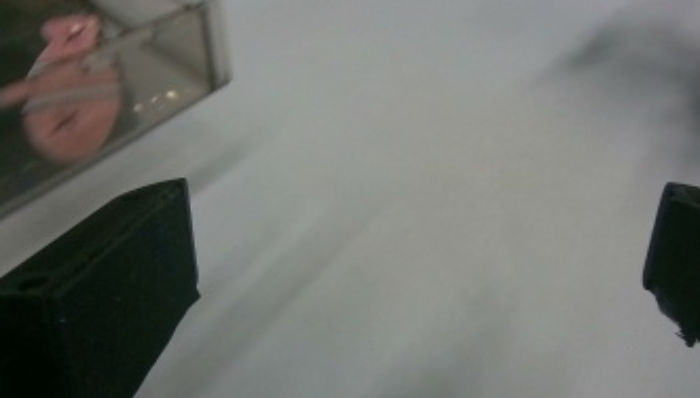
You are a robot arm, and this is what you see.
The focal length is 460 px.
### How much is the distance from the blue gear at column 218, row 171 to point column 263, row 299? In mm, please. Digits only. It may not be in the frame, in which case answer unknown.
unknown

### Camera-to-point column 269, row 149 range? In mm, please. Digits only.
227

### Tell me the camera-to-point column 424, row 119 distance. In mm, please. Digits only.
248

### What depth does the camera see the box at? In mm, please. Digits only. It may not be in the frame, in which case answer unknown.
128

